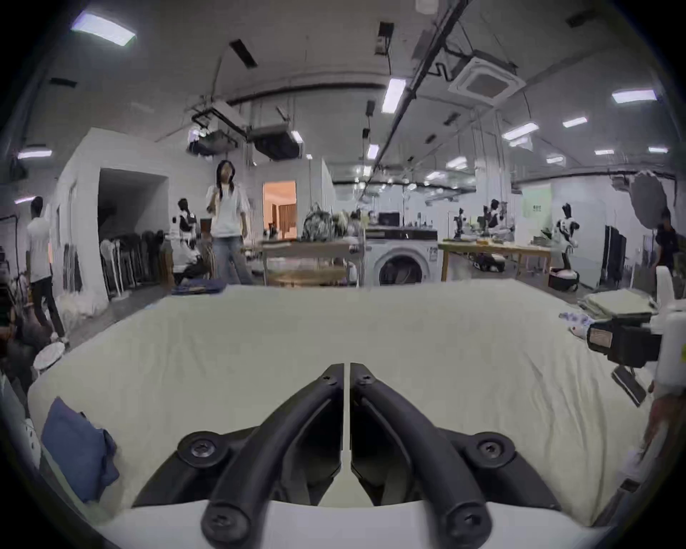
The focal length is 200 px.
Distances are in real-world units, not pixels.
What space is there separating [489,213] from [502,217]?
1.089 ft

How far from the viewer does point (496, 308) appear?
2.162 ft

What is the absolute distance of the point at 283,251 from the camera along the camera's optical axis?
1.584m

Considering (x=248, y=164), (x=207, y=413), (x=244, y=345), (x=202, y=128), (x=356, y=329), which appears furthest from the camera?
(x=248, y=164)

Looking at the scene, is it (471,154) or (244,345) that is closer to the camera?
(244,345)

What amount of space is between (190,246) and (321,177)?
448.9cm

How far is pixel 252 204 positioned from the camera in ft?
19.719

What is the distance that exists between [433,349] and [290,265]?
185.0 cm

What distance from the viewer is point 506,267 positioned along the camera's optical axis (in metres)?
3.685

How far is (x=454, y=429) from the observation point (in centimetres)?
23.8

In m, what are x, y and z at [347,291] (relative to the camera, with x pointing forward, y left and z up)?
(0.956, -0.021, -0.077)

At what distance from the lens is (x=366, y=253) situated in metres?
1.486

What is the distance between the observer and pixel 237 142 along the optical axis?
4.763 metres

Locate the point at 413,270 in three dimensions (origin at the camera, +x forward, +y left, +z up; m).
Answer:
(1.568, -0.565, 0.038)

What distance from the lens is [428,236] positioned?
4.767ft

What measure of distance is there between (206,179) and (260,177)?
182.2 centimetres

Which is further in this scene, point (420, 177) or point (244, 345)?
point (420, 177)

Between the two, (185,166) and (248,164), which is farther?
(248,164)

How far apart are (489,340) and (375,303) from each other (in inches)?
17.38

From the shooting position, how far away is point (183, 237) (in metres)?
2.857

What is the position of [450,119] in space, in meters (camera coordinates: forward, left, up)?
(5.542, -4.081, 5.917)

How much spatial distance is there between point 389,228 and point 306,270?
94.2 cm

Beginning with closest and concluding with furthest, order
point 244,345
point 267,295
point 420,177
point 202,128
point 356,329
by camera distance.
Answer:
point 244,345 < point 356,329 < point 267,295 < point 202,128 < point 420,177
